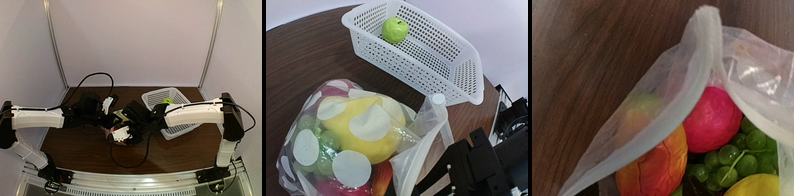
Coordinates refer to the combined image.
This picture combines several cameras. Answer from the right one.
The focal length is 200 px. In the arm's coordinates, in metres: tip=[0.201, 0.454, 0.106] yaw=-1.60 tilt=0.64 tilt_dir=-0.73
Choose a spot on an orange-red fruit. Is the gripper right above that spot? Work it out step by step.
Orange-red fruit: pixel (652, 171)
Where the gripper would land: (599, 147)
Gap right in the image ≈ 0.023 m
Gap up in the image ≈ -0.006 m
Image right, in the arm's axes = (cos(yaw), sin(yaw)) = (cos(-1.60), sin(-1.60)) = (-0.029, -1.000)
Image up, in the arm's axes = (-sin(yaw), cos(yaw)) = (1.000, -0.029)
Move = gap right × image right + gap up × image up = 0.023 × (-0.029, -1.000) + (-0.006) × (1.000, -0.029) = (-0.007, -0.023) m
Goal = tip + move = (0.201, 0.454) + (-0.007, -0.023) = (0.194, 0.431) m
Distance to move = √((-0.007)² + (-0.023)²) = 0.024 m
Lined up (within 0.02 m)? 0.024 ≥ 0.02, so no
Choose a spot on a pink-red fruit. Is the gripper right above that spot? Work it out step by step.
Pink-red fruit: pixel (713, 120)
Where the gripper would land: (599, 147)
Gap right in the image ≈ 0.077 m
Gap up in the image ≈ 0.026 m
Image right, in the arm's axes = (cos(yaw), sin(yaw)) = (cos(-1.60), sin(-1.60)) = (-0.029, -1.000)
Image up, in the arm's axes = (-sin(yaw), cos(yaw)) = (1.000, -0.029)
Move = gap right × image right + gap up × image up = 0.077 × (-0.029, -1.000) + 0.026 × (1.000, -0.029) = (0.024, -0.078) m
Goal = tip + move = (0.201, 0.454) + (0.024, -0.078) = (0.225, 0.376) m
Distance to move = √(0.024² + (-0.078)²) = 0.082 m
Lined up (within 0.02 m)? 0.082 ≥ 0.02, so no
